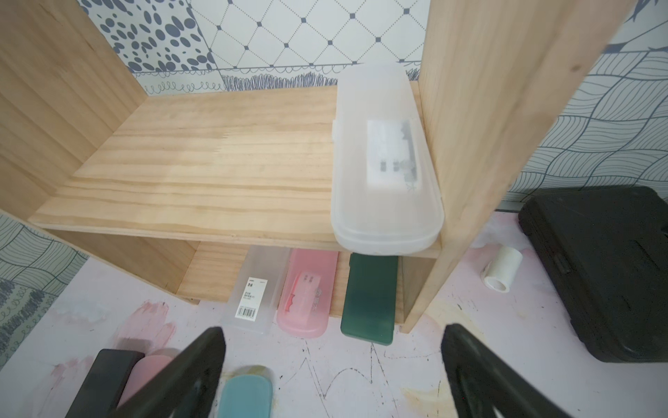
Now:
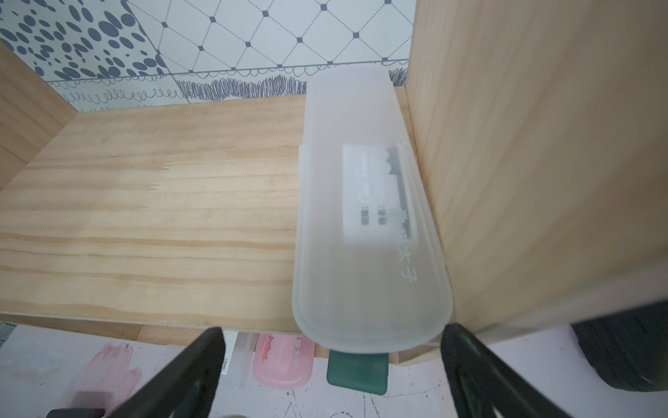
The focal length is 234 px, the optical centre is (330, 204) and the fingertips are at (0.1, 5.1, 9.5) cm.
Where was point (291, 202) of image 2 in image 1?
[325, 161]
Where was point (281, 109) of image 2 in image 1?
[315, 96]
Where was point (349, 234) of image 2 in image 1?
[372, 176]
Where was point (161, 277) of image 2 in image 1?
[229, 208]
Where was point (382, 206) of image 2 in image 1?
[396, 159]
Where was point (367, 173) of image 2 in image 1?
[386, 139]
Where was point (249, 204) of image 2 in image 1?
[293, 162]
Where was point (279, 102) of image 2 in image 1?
[313, 91]
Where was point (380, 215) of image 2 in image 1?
[395, 165]
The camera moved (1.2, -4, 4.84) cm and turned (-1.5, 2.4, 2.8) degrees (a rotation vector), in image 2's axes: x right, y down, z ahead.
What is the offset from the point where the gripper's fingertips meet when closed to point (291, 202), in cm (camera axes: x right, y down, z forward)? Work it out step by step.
Same point in image 1: (325, 161)
Lens distortion: small, but non-square pixels can throw off triangulation
Estimated depth: about 16.4 cm
Right of the camera = (x - centre x) * depth / focal length = (291 - 330) * 16.4 / 234 = -2.7 cm
Down from the camera = (y - centre y) * depth / focal length = (202 - 204) * 16.4 / 234 = -0.1 cm
From the fingertips = (right, down, depth) - fingertips = (-2.7, -0.1, 16.4) - (0.1, 5.1, 9.5) = (-2.8, -5.2, 6.9) cm
Between the fingers? no
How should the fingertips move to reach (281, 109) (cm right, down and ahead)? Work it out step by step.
Same point in image 1: (315, 96)
Lens distortion: small, but non-square pixels can throw off triangulation
Estimated depth: about 22.5 cm
Right of the camera: about -4.7 cm
Down from the camera: about -8.5 cm
From the fingertips = (right, down, depth) - fingertips = (-4.7, -8.5, 22.5) - (0.1, 5.1, 9.5) = (-4.8, -13.6, 13.0) cm
Between the fingers? no
